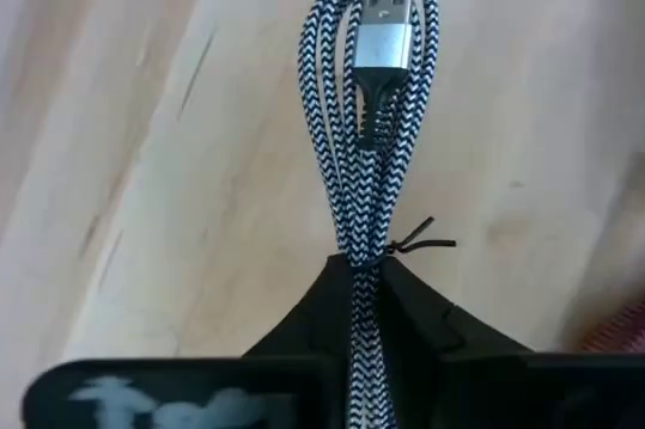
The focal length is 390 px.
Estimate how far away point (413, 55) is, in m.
0.104
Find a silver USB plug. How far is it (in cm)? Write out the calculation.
Location: (384, 35)
Endpoints: (358, 32), (412, 34)
Size in pixels = √((412 - 358)² + (34 - 32)²) = 54 px
True size ≈ 1.4 cm
Distance from the camera = focal length × true size / size in pixels = 390 × 1.4 / 54 = 10.1 cm
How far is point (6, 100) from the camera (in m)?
0.162
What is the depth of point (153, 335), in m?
0.154
